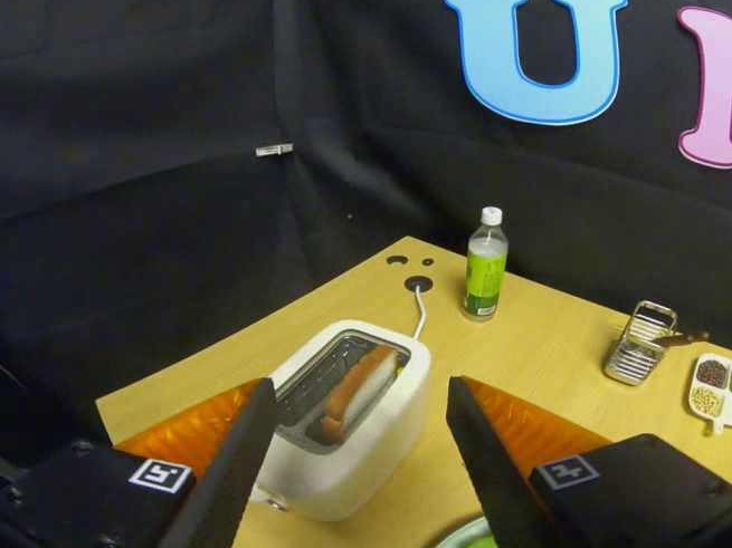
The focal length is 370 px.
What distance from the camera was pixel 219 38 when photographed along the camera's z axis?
64.1cm

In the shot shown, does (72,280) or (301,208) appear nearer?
(72,280)

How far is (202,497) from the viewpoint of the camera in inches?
2.66

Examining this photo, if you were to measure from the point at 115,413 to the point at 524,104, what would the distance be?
2.879 feet

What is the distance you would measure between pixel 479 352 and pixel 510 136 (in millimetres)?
437

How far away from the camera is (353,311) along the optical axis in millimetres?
615

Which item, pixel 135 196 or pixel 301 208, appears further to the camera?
pixel 301 208

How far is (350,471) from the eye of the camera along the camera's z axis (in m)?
0.227

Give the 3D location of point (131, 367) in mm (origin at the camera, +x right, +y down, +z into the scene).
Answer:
(-585, 286, 759)

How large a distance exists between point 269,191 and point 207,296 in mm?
350

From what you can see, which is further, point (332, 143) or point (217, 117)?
point (332, 143)

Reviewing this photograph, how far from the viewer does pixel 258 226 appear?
0.917m

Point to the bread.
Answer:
[359, 386]

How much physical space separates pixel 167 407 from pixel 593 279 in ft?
2.509

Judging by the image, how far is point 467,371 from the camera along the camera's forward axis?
0.484 meters

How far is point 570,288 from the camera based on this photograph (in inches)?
25.98

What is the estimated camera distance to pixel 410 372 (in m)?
0.303

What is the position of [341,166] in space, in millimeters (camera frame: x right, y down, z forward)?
(-63, -310, 890)
